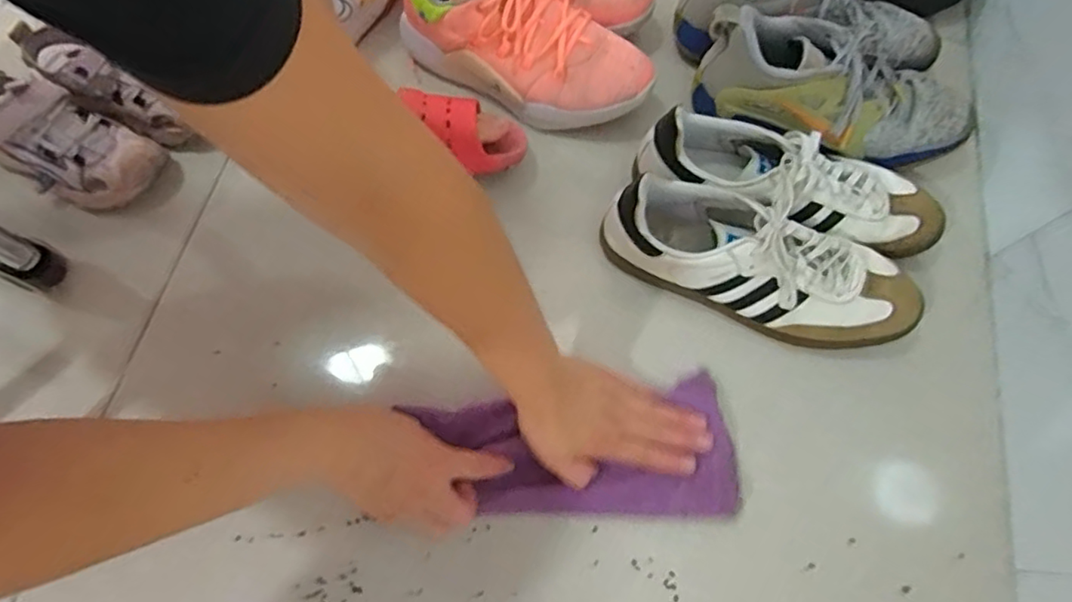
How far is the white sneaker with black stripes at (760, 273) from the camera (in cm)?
56.9
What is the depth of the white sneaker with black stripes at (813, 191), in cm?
58.9
